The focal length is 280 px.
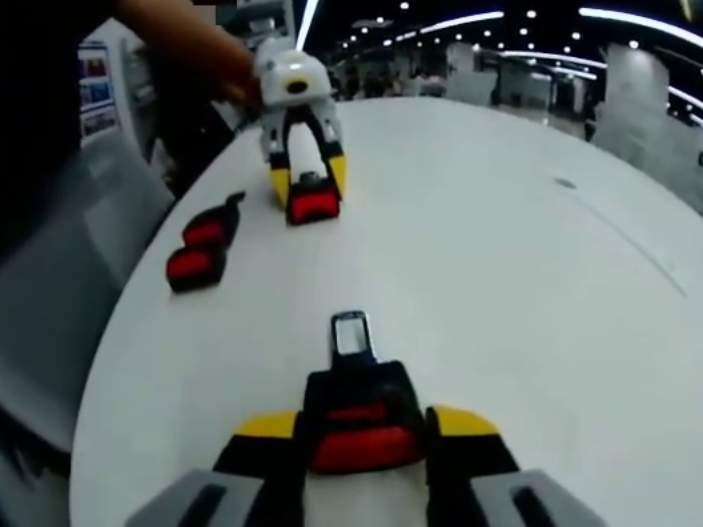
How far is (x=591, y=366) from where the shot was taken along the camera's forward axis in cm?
11.9

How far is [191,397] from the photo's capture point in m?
0.135

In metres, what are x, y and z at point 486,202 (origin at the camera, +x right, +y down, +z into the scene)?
(0.152, -0.072, 0.289)

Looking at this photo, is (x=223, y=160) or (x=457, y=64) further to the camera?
(x=457, y=64)

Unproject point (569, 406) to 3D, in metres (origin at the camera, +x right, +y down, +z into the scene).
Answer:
(0.120, 0.075, 0.105)

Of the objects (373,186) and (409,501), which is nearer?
(409,501)

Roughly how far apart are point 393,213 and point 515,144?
17.70 inches

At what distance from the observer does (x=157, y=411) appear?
0.410 feet

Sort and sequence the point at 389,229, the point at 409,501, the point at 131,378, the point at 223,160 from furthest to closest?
the point at 223,160
the point at 389,229
the point at 131,378
the point at 409,501

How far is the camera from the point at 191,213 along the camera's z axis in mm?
359

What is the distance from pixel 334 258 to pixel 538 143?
649 mm

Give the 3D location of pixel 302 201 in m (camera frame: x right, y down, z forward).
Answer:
(-0.045, -0.059, 0.258)

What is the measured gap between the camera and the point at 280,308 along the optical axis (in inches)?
7.44

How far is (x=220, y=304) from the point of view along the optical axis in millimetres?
197

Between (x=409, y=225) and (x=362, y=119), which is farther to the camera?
(x=362, y=119)

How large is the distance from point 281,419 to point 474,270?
171mm

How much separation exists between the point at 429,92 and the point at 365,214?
521.6 centimetres

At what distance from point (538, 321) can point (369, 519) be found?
6.13 inches

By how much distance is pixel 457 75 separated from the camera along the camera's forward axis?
53.51 inches

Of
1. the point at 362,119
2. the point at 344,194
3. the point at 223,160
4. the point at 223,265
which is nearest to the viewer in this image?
the point at 223,265

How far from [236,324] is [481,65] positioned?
6.182m

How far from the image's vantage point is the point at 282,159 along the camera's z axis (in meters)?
0.289

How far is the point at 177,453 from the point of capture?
105mm
